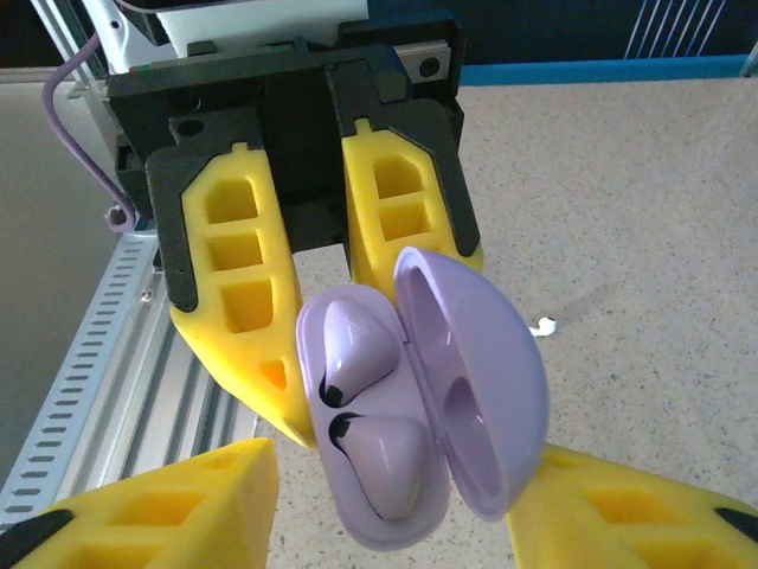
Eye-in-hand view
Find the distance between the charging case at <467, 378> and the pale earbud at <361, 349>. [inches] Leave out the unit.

0.7

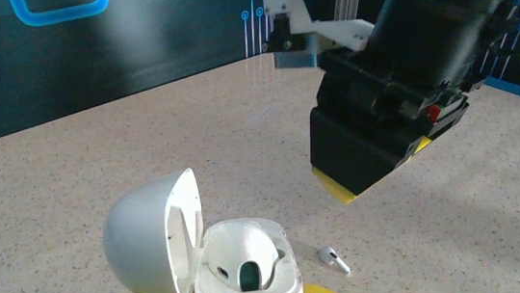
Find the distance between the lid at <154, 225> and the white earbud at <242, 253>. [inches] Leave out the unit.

0.6

